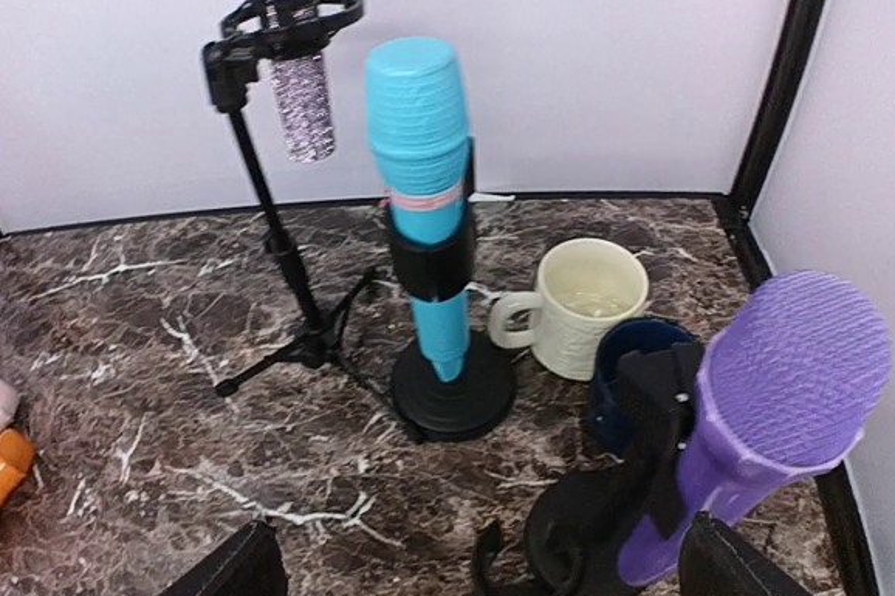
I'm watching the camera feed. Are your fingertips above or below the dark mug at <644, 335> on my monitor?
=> below
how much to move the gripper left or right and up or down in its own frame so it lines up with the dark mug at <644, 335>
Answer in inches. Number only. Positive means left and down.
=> (-5.0, 4.7)
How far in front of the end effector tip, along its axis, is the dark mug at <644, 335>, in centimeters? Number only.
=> 28.4
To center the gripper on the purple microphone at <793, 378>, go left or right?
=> right
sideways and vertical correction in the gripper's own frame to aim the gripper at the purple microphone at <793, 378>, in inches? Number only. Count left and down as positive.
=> (-2.7, -1.0)
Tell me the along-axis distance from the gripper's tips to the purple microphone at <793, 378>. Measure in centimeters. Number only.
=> 2.2
